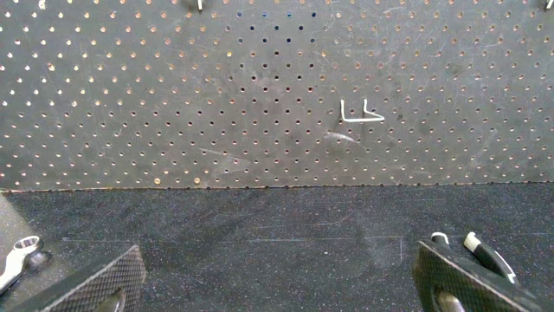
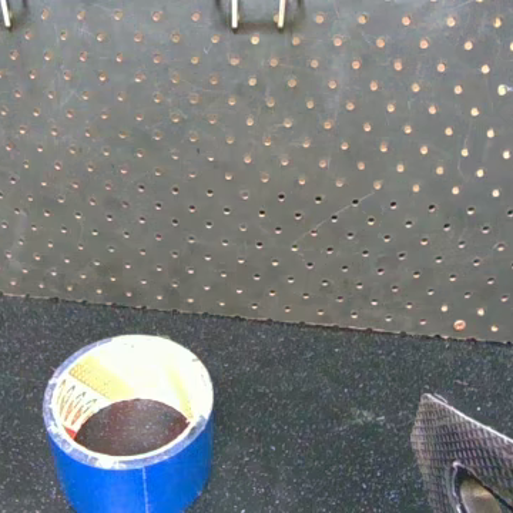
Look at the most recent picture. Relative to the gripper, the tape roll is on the left.
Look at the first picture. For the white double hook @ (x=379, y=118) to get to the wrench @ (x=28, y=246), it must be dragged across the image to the left.
